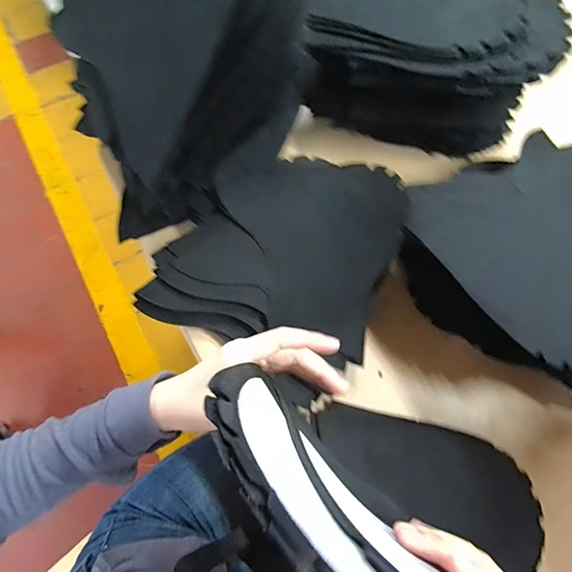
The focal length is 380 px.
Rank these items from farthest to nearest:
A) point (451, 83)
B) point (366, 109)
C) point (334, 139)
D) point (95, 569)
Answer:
point (334, 139)
point (366, 109)
point (451, 83)
point (95, 569)

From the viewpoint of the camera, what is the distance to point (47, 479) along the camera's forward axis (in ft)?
1.03

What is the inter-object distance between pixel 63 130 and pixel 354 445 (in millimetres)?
1517

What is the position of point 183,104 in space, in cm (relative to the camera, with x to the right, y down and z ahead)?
(-10.1, -17.9, 37.7)

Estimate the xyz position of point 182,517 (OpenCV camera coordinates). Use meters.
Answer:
(-0.141, 0.316, 0.524)

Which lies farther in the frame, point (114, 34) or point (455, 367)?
point (455, 367)

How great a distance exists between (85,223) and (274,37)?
1138mm

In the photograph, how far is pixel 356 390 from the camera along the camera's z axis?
47.9cm

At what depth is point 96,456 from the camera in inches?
12.21

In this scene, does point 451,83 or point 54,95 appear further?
point 54,95

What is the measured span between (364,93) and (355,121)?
0.06 meters

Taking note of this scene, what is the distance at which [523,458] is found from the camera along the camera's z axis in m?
0.46

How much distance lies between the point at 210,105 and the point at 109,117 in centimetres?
11.9

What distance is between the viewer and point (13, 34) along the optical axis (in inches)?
61.55

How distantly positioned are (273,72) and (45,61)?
1.54 meters

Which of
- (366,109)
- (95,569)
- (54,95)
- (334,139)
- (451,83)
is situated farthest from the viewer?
(54,95)

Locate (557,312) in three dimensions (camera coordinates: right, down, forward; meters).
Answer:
(0.271, 0.027, 0.383)

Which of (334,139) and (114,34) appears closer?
(114,34)

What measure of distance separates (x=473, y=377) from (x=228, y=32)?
0.47 metres

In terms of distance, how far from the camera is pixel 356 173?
1.602ft

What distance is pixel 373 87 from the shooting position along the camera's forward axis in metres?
0.48

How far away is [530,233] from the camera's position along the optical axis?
1.355 ft

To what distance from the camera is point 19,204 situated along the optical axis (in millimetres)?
1475
